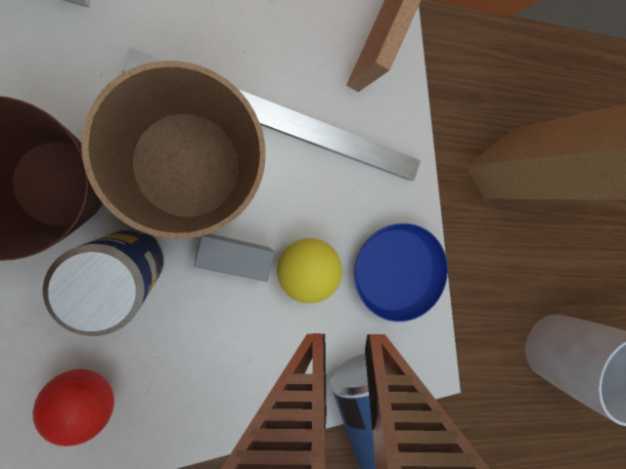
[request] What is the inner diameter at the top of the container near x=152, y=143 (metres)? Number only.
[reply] 0.095
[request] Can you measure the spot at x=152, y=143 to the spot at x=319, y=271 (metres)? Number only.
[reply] 0.176
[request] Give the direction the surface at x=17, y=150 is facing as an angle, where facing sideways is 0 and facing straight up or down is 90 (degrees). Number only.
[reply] 7
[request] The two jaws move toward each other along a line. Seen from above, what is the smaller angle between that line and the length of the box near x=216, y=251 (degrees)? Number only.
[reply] 14
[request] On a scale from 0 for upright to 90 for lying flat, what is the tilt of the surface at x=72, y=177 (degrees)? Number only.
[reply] 90
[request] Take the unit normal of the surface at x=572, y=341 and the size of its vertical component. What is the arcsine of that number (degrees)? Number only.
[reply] 3
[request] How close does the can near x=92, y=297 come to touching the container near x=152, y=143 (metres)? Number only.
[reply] 0.015
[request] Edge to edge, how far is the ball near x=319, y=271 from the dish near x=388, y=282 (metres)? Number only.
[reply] 0.017
